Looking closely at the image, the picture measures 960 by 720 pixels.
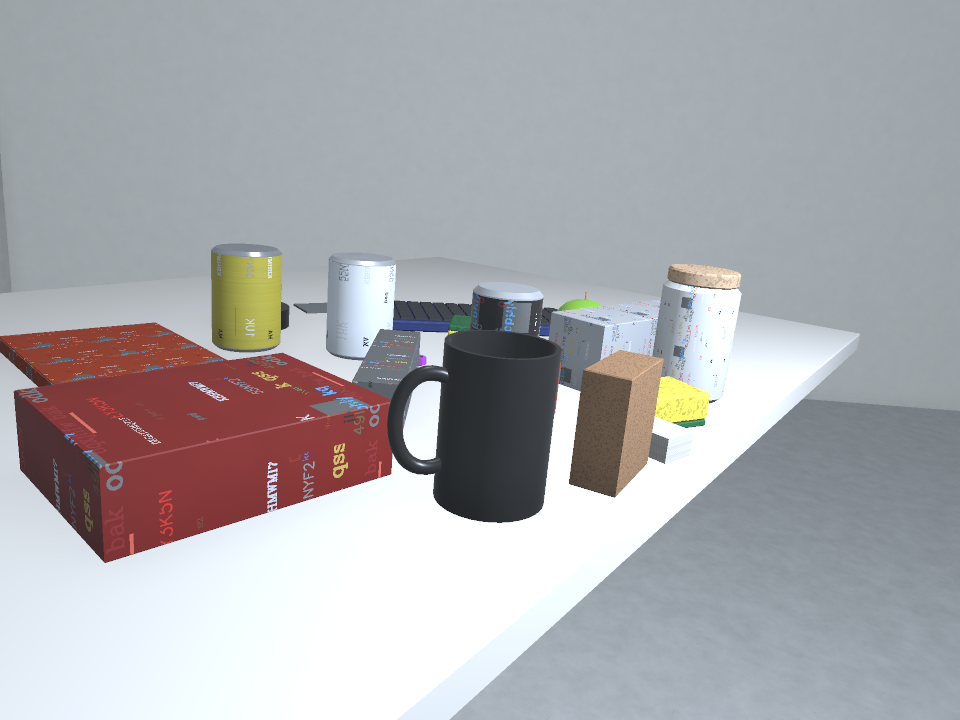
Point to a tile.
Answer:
(312, 307)

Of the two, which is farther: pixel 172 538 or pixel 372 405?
pixel 372 405

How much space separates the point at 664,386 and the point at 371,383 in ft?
0.919

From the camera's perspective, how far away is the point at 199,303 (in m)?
1.016

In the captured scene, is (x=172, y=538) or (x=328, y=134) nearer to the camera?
(x=172, y=538)

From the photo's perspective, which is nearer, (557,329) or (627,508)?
(627,508)

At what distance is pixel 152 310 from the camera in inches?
37.51

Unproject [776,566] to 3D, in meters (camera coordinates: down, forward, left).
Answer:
(0.639, 2.267, -0.917)

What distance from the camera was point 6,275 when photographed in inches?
150.40

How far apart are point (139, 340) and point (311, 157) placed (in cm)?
317.4

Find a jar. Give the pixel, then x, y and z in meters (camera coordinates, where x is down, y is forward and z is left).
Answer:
[698,325], at (-0.034, 0.733, -0.218)

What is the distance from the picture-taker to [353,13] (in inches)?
139.79

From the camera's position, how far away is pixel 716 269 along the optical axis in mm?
763

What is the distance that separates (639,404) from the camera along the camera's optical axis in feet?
1.736

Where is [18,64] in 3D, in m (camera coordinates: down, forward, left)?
(-1.445, 3.584, 2.256)

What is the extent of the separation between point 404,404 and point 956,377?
4.534 meters

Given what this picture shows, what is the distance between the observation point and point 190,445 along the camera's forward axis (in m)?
0.410

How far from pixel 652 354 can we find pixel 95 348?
0.567m

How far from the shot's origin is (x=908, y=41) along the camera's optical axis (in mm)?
3629
